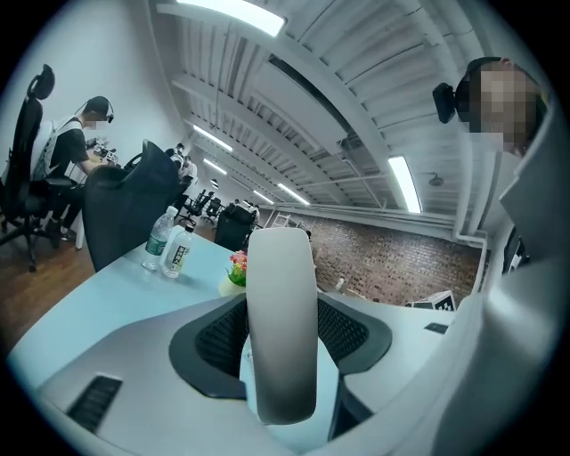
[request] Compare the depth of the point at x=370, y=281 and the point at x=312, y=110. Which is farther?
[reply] Probably the point at x=370, y=281.
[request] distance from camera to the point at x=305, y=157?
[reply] Somewhere near 288 cm.
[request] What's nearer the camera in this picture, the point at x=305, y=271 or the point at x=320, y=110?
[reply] The point at x=305, y=271 is nearer.
